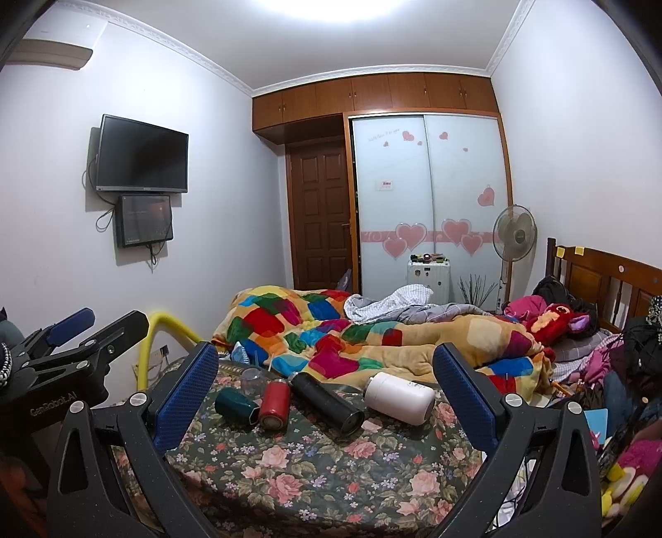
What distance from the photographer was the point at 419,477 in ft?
1.004

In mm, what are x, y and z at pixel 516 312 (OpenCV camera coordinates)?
(1091, 219, 1127)

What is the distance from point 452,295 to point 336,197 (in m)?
1.725

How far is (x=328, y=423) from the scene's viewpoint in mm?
447

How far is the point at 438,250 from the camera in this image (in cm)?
216.8

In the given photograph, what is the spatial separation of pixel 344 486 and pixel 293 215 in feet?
10.156

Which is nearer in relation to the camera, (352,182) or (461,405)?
(461,405)

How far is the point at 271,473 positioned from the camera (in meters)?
0.347

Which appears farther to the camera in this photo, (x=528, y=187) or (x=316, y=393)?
(x=528, y=187)

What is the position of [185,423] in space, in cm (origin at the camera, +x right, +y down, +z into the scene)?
(-5.2, 5.8, 7.5)

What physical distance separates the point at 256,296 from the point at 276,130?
2.128 metres

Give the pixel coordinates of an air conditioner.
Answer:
(51, 53)

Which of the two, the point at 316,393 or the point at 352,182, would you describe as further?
the point at 352,182

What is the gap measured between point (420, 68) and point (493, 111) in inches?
32.97

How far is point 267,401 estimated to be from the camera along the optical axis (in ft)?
1.583

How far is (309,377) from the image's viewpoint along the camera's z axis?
0.551 meters

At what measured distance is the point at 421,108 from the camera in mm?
1909

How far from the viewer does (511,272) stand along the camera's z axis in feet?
6.395
